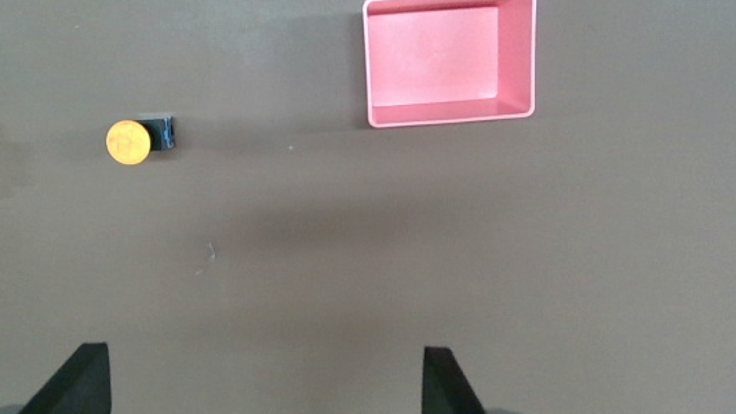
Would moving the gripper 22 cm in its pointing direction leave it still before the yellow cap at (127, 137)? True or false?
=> true
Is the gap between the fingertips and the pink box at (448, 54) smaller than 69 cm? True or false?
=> true
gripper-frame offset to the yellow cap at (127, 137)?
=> Go 14.1 cm left, 5.0 cm up and 30.4 cm forward.
